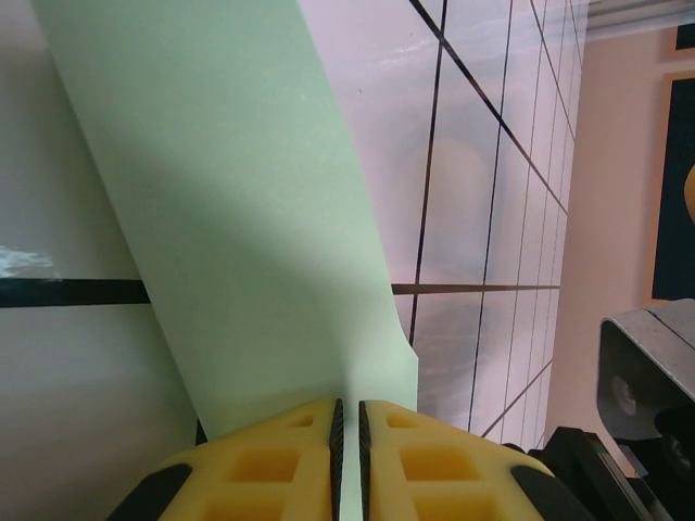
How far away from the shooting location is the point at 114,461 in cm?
7.1

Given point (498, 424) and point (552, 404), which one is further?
point (552, 404)

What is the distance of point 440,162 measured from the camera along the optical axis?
0.180 metres

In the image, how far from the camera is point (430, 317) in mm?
186

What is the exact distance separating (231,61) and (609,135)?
2.276 ft

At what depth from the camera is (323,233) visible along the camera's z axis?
8.7 cm

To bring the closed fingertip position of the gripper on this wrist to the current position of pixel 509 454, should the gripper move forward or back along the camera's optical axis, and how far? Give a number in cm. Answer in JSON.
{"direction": "back", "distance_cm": 2.7}

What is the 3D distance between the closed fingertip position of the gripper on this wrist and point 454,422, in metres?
0.156

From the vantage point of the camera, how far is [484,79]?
22.2cm

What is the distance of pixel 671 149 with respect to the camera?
584mm

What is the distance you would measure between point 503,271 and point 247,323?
0.251 metres

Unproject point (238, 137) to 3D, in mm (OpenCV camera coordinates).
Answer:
(-18, -21, 72)

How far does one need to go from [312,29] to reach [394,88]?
0.045 m

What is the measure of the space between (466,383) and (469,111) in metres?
0.147

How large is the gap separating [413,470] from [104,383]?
51 millimetres

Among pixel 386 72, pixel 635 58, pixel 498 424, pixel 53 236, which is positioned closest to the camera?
pixel 53 236

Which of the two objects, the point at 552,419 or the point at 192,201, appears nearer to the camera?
the point at 192,201

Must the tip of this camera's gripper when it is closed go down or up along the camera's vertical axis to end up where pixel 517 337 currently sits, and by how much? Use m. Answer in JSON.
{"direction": "down", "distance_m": 0.028}

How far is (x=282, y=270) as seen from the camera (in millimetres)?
80

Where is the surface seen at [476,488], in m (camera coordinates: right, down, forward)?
(0.018, 0.031, 0.058)

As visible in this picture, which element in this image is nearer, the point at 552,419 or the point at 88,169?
the point at 88,169

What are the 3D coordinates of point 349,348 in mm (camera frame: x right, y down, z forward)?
(1, 19, 95)

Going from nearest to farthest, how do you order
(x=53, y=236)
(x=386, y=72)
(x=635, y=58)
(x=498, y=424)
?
(x=53, y=236), (x=386, y=72), (x=498, y=424), (x=635, y=58)

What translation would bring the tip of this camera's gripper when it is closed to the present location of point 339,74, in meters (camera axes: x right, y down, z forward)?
(-0.003, -0.085, 0.021)

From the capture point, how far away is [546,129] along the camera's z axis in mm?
389

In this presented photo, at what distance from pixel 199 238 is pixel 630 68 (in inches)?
29.43

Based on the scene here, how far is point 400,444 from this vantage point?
7.0 cm
